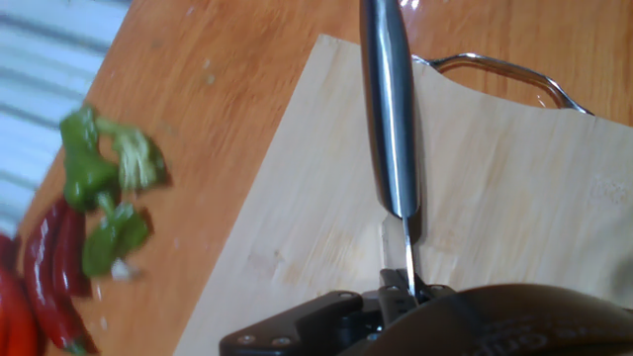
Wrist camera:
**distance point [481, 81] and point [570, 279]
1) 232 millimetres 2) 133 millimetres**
2

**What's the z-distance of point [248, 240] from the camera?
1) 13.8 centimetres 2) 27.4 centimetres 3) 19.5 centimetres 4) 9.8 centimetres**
2

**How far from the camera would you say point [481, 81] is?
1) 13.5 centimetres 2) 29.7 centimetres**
2

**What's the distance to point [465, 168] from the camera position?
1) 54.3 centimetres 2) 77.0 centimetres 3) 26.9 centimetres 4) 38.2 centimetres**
3

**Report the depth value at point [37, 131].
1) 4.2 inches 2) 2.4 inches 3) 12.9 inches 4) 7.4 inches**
3

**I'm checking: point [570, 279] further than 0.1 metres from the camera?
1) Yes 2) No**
1

